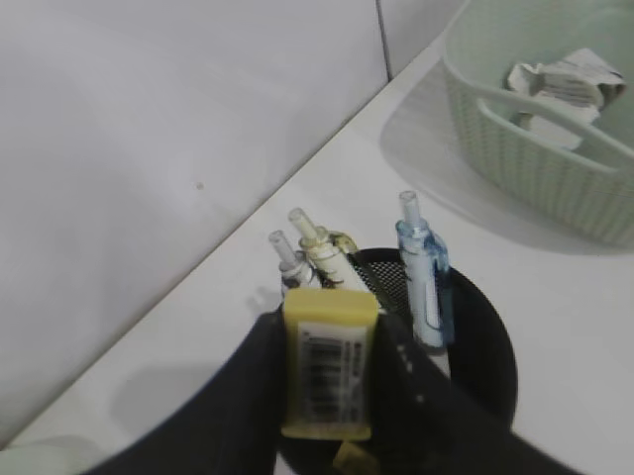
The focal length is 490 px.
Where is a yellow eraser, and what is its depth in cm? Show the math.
Pixel: (329, 364)
Opposite edges: (322, 439), (331, 289)
Size in pixels = sqrt((331 - 322)^2 + (439 - 289)^2) = 150 px
True size: about 3.4 cm
Depth = focal length * true size / size in pixels = 490 * 3.4 / 150 = 11.1 cm
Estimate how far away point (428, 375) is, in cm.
8.9
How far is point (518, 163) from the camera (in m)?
0.24
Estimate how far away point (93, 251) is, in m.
0.25
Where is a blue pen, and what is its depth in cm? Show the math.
Pixel: (424, 275)
Opposite edges: (407, 285), (449, 278)
Size in pixels = sqrt((449 - 407)^2 + (285 - 278)^2) = 43 px
True size: about 1.4 cm
Depth = focal length * true size / size in pixels = 490 * 1.4 / 43 = 16.0 cm
